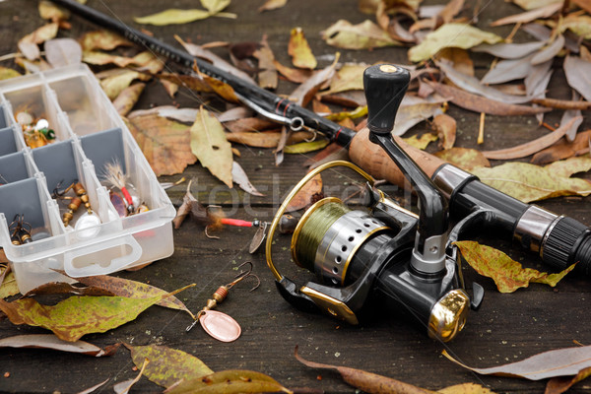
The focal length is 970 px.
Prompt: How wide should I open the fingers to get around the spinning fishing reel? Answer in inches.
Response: 4.7 inches

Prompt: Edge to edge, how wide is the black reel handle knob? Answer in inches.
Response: 0.7 inches

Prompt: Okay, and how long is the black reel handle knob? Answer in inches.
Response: 1.3 inches

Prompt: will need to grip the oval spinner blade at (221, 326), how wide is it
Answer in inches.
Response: 0.5 inches

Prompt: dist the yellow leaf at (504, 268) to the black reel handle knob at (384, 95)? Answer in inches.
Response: 5.2 inches

